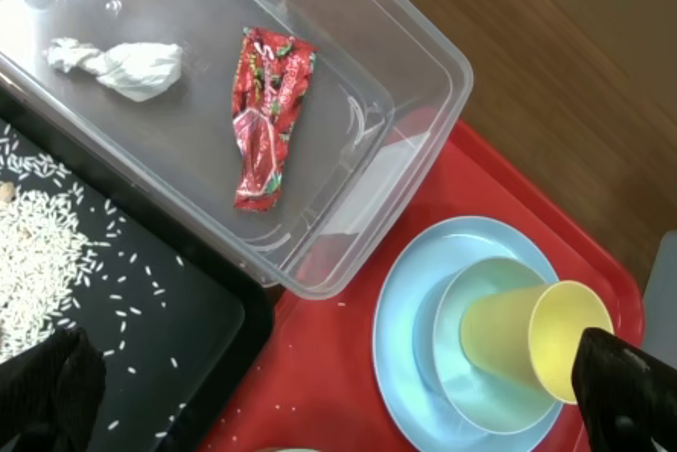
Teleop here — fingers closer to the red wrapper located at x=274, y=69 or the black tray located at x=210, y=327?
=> The black tray
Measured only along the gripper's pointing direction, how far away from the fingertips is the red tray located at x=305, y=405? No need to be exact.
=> 160 mm
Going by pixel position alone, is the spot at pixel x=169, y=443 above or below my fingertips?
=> Below
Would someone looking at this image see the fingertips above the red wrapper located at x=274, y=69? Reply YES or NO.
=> NO
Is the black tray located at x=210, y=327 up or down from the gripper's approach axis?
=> Down
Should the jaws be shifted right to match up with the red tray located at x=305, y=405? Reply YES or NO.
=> NO
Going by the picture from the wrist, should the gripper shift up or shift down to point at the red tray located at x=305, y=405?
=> Down
